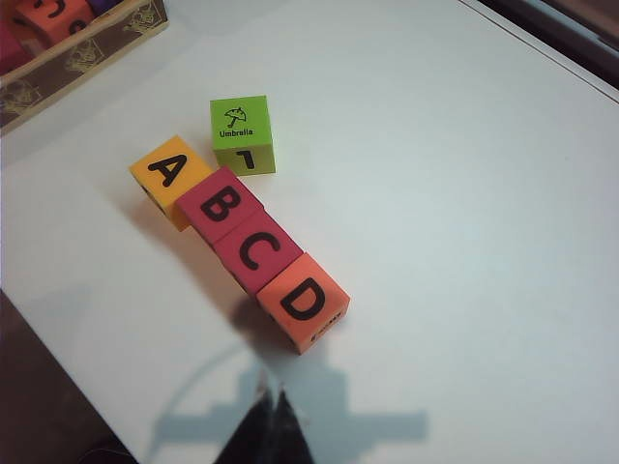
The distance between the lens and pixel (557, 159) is 0.431 metres.
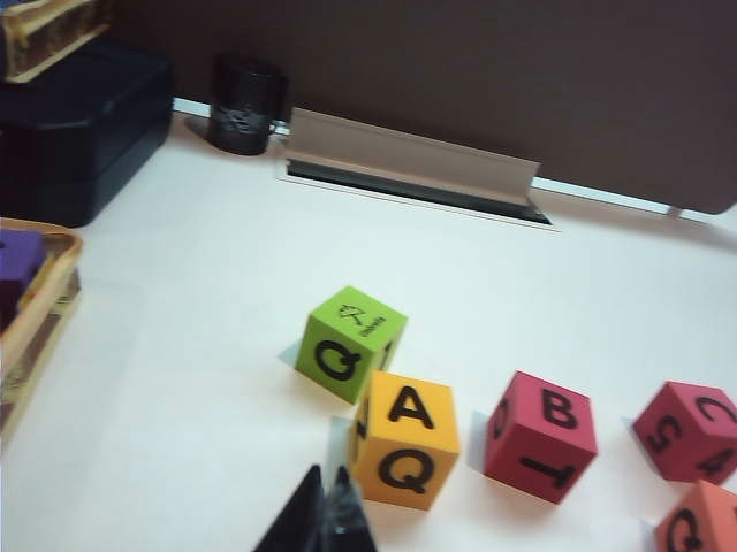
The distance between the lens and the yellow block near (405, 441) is 0.272 metres.
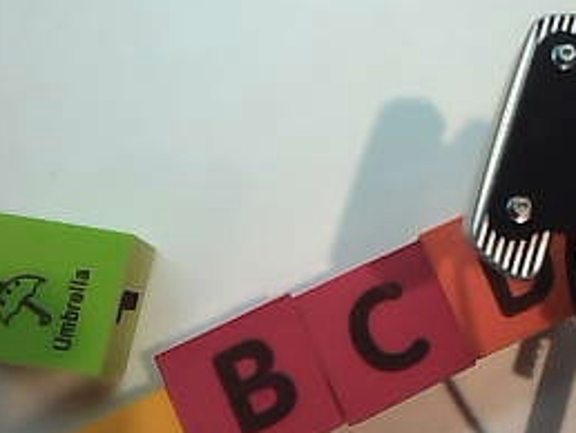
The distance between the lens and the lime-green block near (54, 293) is 0.380 metres.
